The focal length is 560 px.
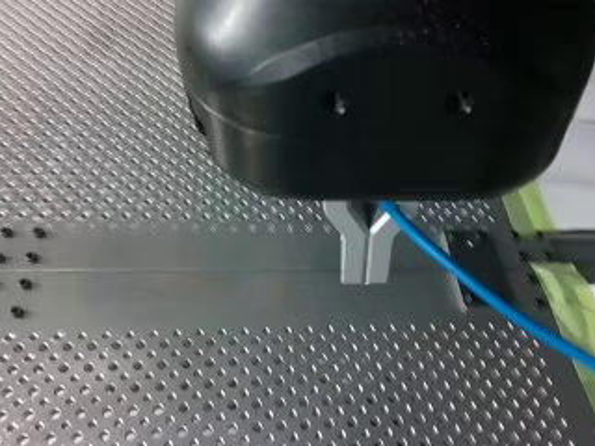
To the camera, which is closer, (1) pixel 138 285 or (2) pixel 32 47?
(1) pixel 138 285

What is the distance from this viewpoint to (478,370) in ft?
1.688

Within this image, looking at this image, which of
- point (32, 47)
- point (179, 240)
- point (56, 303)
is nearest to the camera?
point (56, 303)

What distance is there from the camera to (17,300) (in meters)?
0.521

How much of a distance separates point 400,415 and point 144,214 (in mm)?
326

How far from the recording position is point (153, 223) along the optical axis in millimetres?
590

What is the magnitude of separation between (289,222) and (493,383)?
0.260m

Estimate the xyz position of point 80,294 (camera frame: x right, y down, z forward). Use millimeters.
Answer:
(-199, 66, 530)

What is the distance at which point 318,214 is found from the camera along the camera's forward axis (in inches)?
24.40

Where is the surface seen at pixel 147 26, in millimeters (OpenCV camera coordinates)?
(-209, -275, 815)

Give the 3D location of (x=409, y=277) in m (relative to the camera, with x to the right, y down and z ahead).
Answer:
(0.116, 0.056, 0.574)

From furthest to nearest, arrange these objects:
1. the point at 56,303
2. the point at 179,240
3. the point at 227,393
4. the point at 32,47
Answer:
the point at 32,47 > the point at 179,240 > the point at 56,303 > the point at 227,393

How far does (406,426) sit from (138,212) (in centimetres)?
34.0

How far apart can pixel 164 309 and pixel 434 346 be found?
0.835ft

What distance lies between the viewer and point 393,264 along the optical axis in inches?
22.99

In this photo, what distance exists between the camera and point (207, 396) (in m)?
0.477

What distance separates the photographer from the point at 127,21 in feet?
2.687

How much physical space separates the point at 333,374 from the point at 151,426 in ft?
0.518

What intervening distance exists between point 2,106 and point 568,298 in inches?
26.28

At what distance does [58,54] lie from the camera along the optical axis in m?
0.754

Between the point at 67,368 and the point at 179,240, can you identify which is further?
the point at 179,240

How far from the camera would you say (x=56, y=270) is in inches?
21.45

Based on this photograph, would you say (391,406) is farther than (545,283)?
No
